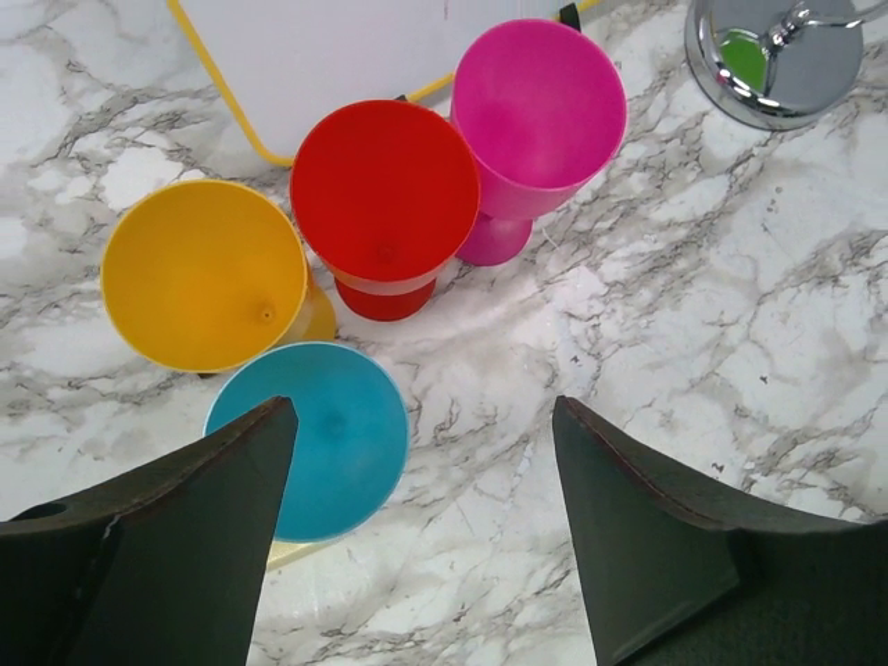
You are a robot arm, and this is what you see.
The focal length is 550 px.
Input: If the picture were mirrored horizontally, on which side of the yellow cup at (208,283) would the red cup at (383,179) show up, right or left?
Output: left
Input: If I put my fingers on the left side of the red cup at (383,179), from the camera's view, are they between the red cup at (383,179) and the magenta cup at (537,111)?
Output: no
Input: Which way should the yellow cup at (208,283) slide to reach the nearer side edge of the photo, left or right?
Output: left
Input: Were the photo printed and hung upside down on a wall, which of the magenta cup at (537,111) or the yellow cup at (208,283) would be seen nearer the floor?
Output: the magenta cup
